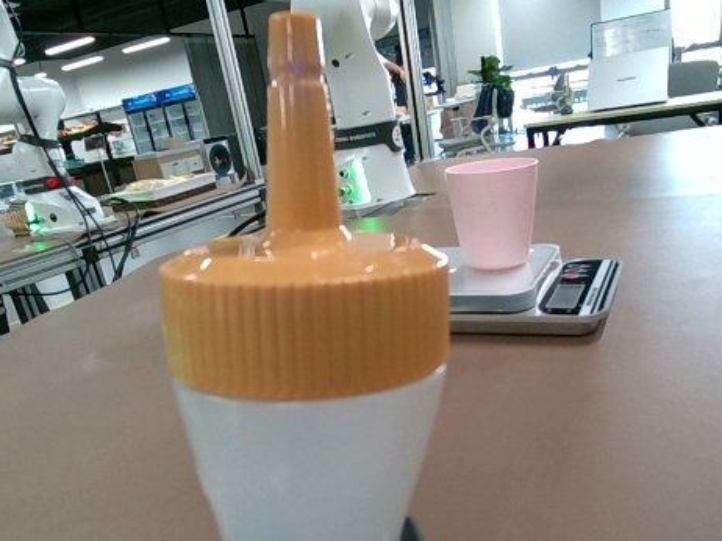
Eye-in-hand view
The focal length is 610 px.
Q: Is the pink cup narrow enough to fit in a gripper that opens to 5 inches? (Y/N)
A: Y
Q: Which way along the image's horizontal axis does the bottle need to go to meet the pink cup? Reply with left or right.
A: right
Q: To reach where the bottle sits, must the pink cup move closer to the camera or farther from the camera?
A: closer
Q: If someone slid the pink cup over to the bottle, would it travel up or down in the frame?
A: down
